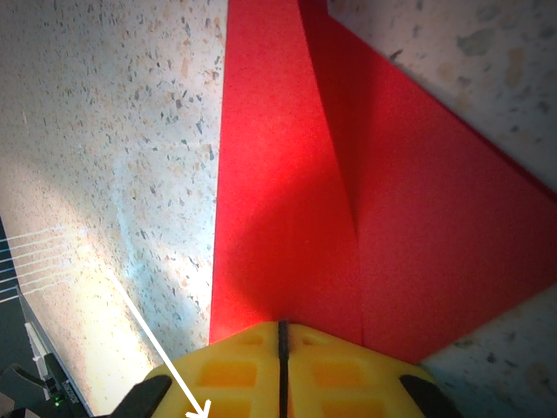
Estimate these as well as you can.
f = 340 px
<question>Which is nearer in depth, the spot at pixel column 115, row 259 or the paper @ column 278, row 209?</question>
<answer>The paper @ column 278, row 209</answer>
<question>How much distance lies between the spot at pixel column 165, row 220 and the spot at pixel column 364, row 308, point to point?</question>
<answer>0.088 metres</answer>
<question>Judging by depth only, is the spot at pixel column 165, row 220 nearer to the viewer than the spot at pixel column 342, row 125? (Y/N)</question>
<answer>N</answer>
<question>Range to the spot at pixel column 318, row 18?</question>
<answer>0.064 metres</answer>
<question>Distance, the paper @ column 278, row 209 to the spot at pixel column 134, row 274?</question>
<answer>0.118 metres</answer>
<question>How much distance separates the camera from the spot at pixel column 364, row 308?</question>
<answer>0.070 metres</answer>
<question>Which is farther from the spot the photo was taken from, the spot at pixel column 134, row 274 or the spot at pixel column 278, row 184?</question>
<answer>The spot at pixel column 134, row 274</answer>
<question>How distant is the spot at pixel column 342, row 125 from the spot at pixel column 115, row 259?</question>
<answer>0.162 metres</answer>
